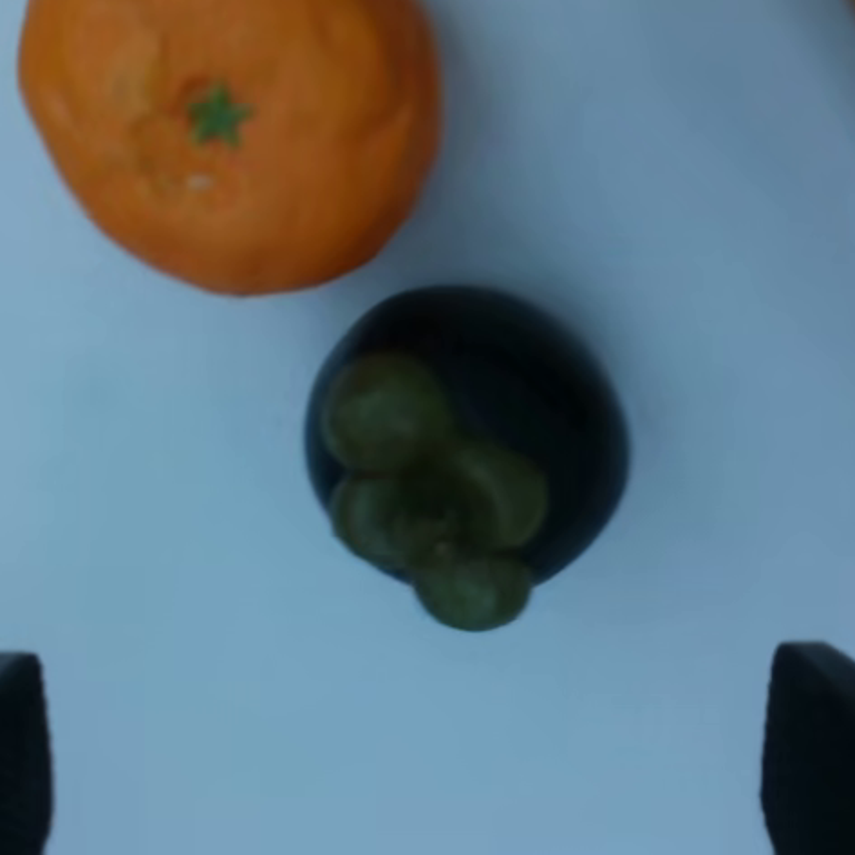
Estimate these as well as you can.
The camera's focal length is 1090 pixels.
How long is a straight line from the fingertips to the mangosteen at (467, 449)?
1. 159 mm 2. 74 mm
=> 2
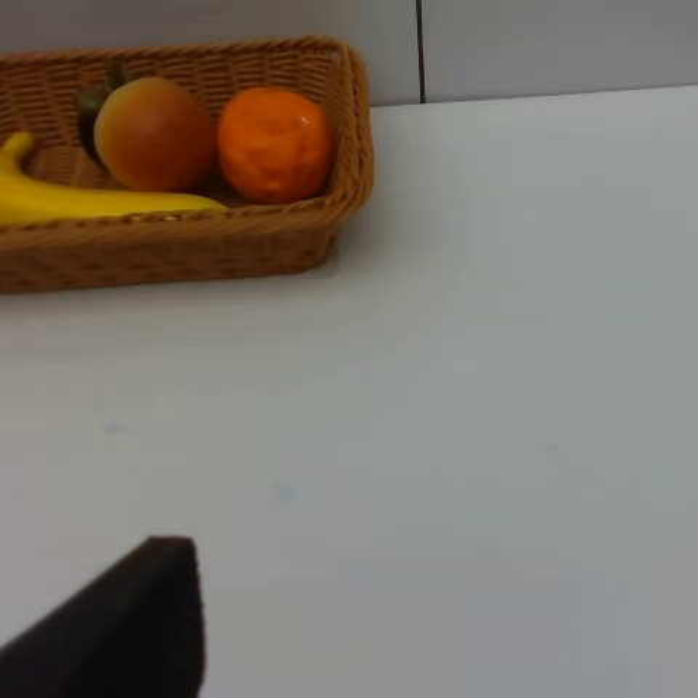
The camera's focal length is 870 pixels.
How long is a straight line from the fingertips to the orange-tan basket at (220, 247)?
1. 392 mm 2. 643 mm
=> 1
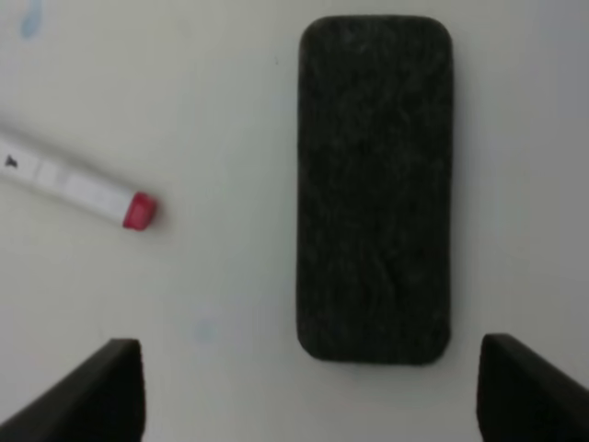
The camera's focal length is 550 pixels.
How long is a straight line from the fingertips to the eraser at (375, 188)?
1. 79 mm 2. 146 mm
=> 1
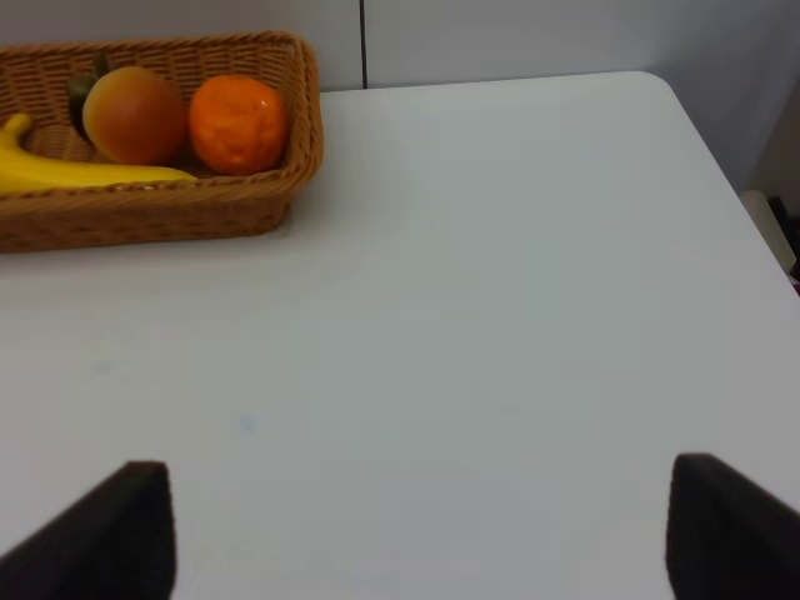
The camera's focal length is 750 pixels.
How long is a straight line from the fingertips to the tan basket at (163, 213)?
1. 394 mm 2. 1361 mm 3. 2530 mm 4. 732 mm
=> 1
